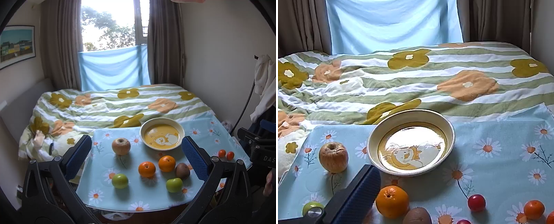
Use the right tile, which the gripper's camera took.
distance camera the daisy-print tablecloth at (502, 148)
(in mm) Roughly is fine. 433 mm.
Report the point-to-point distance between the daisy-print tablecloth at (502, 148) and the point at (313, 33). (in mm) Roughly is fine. 1703 mm.
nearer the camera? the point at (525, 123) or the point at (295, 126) The point at (525, 123).
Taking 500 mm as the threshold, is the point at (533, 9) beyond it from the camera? Yes.
